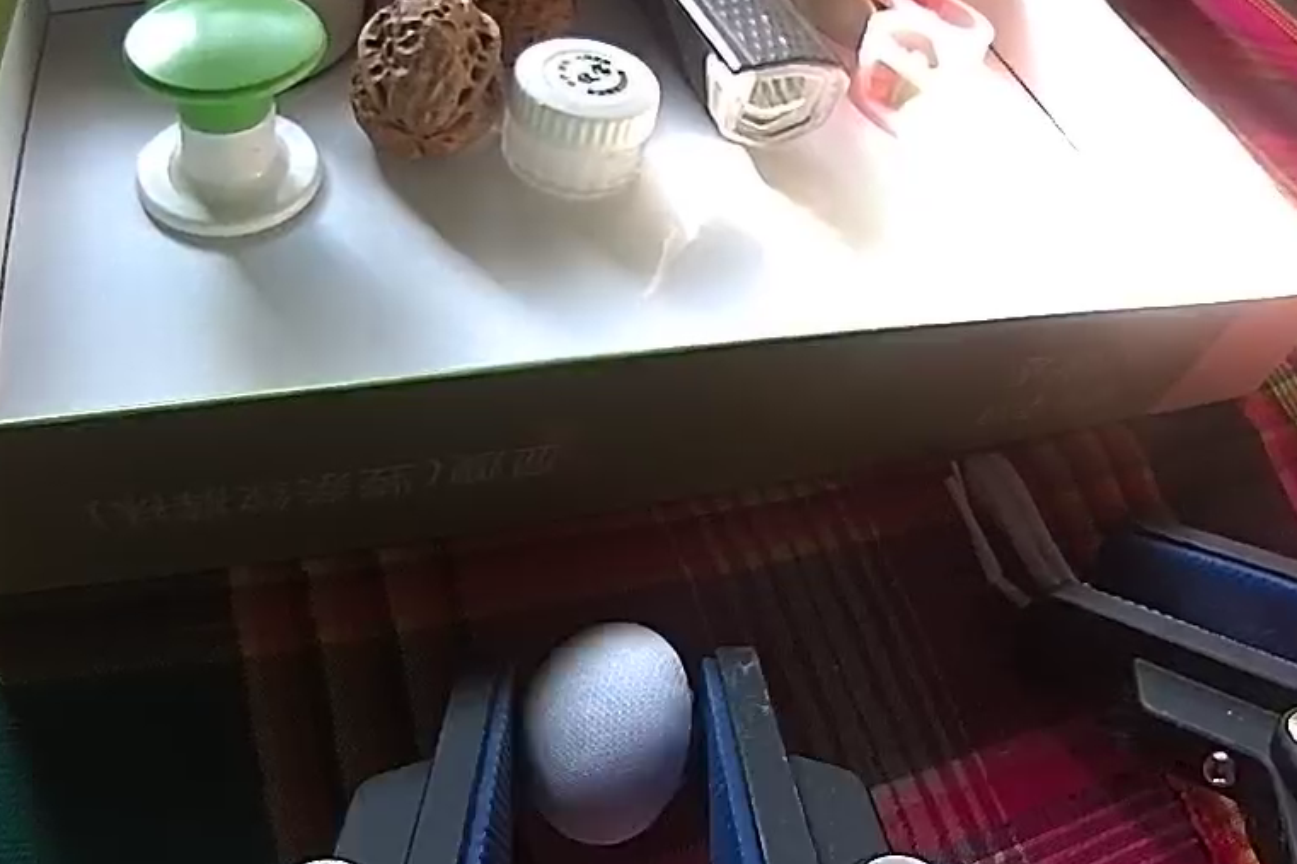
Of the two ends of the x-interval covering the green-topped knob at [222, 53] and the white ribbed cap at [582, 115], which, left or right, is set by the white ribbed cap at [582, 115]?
Right
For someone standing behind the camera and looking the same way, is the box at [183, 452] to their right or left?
Left
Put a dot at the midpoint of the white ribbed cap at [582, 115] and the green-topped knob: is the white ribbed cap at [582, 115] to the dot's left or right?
Right
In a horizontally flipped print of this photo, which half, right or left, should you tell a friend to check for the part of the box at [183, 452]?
Right
